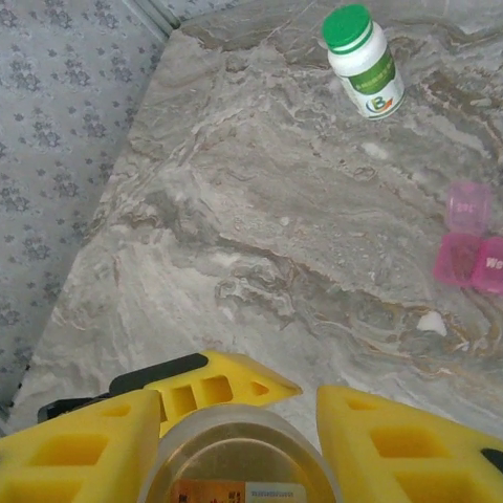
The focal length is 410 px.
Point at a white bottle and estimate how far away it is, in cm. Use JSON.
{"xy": [358, 55], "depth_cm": 34.6}
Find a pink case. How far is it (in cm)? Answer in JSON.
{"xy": [500, 261], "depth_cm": 28.9}
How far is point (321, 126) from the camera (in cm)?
45.7
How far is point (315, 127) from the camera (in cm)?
46.0
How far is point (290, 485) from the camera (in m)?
0.08
